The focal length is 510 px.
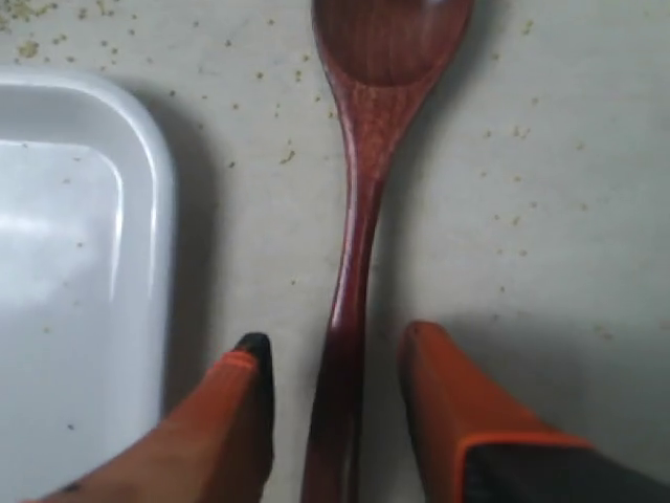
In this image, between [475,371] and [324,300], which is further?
[324,300]

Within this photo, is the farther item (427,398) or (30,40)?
(30,40)

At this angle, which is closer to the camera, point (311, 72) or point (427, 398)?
point (427, 398)

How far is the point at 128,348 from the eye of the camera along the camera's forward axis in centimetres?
13.4

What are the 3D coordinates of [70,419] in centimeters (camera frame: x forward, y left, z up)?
(13.8, 7.0, -5.0)

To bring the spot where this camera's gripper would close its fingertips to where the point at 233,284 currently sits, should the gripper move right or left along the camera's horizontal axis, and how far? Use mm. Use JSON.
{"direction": "left", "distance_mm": 28}

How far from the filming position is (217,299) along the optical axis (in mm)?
139

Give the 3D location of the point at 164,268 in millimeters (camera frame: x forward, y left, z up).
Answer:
(130, 42, -10)

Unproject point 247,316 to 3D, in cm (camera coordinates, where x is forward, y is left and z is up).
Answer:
(13.8, 2.3, -2.3)

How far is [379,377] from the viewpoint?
5.31 inches

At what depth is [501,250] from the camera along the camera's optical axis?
0.437 feet

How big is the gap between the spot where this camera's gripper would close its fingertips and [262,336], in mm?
21

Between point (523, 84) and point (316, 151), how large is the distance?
5.6 centimetres

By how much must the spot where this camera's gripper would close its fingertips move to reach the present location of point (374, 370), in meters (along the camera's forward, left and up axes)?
(0.015, -0.009, -0.003)

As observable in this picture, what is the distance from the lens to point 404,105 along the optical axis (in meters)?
0.123

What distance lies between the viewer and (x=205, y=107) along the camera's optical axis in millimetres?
139

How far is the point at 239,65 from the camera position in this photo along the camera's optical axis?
5.44 inches

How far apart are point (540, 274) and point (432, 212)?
0.103 feet

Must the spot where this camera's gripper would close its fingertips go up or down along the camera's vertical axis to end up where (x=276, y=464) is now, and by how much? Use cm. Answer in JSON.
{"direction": "down", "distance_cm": 2.8}

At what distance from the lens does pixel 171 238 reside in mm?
130

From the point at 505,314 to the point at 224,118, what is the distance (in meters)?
0.090

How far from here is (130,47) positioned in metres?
0.140

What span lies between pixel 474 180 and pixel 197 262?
76 mm

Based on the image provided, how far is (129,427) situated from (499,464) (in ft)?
0.331

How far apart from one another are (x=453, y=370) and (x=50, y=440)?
0.111 meters
